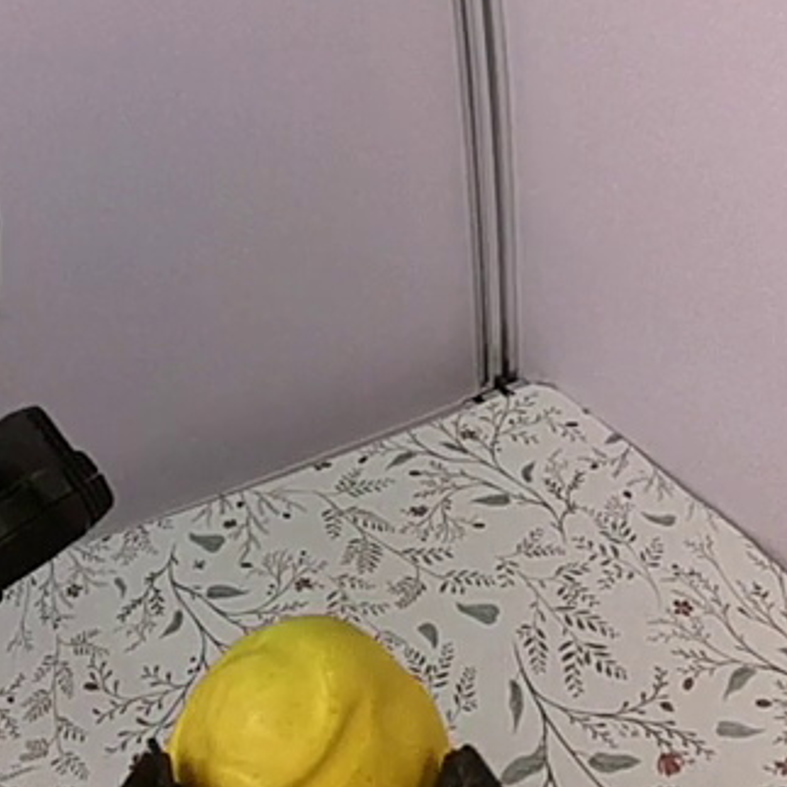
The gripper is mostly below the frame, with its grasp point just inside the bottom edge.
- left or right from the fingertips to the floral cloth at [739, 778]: Right.
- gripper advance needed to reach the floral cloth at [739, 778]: 18.7 cm.
